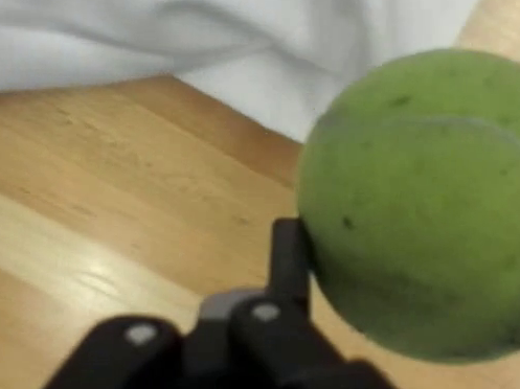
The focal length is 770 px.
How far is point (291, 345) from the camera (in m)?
0.11
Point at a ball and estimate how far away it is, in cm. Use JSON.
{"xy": [453, 206], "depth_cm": 14.2}
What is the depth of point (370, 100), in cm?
15.2
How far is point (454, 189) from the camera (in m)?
0.14
